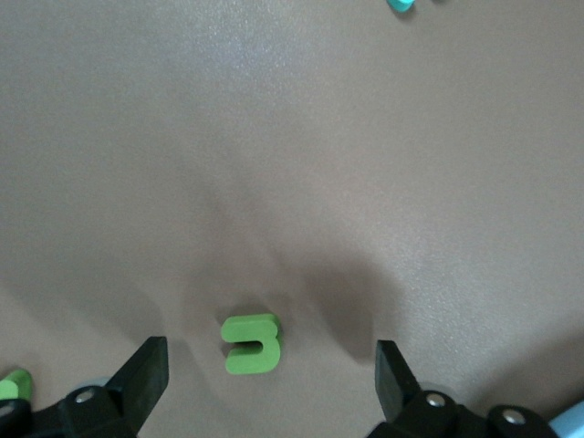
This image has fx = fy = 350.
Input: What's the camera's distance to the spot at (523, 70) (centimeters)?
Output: 13.9 cm
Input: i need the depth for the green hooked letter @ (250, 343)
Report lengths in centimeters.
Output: 15.6 cm
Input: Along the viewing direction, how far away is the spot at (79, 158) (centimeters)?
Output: 14.8 cm
